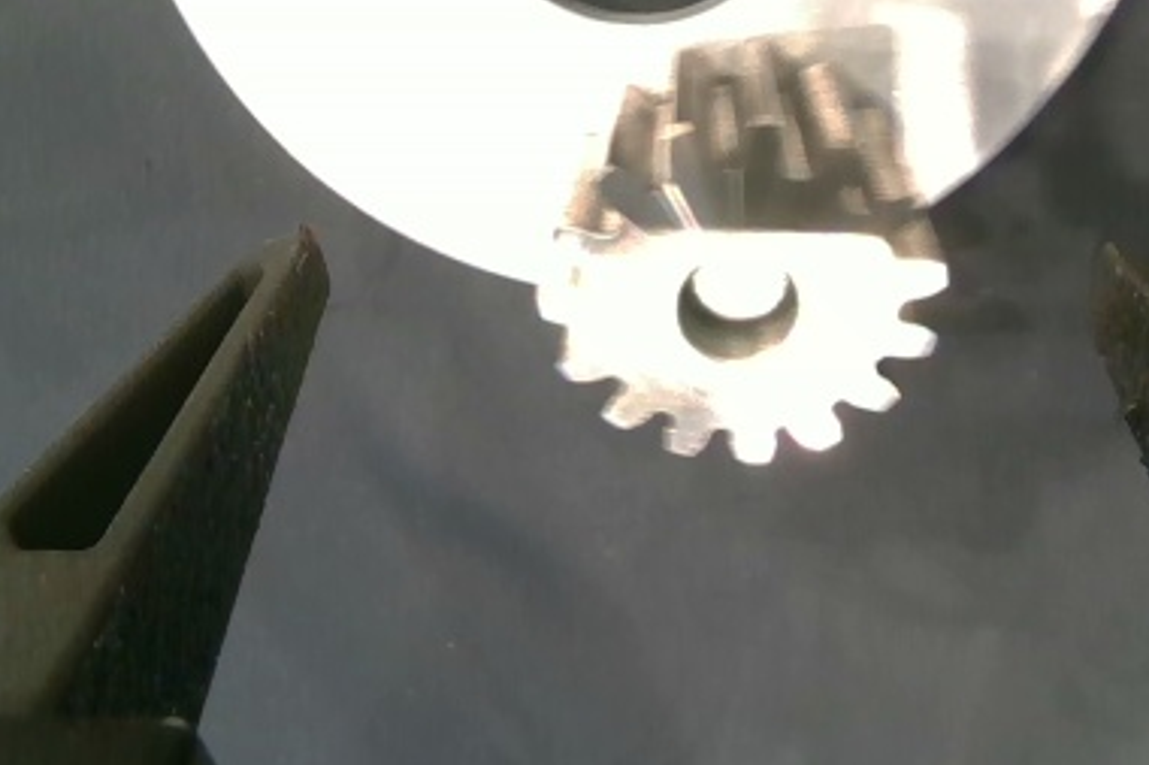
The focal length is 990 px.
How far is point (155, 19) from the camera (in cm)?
15.0
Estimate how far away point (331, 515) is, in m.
0.200
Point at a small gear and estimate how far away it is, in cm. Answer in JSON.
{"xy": [751, 252], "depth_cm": 11.0}
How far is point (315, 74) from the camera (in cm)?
14.8
